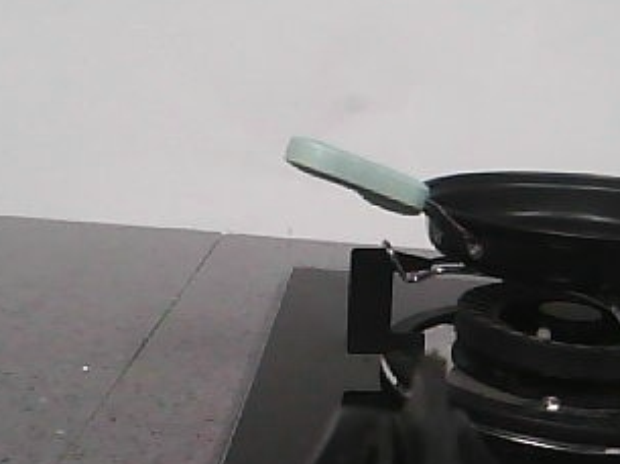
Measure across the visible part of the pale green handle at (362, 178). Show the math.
Actual size ≈ 5.9 cm
Opposite edges: (288, 149), (426, 203)
Size in the image = √((426 − 288)² + (203 − 149)²) = 148 px
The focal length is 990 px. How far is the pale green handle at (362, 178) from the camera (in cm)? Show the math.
Distance from the camera = focal length × actual size ÷ size in the image = 990 × 5.9 ÷ 148 = 39.5 cm
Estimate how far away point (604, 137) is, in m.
0.729
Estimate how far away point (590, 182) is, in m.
0.531
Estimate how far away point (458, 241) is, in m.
0.406
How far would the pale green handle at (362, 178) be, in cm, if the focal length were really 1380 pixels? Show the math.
Distance from the camera = focal length × actual size ÷ size in the image = 1380 × 5.9 ÷ 148 = 55.0 cm
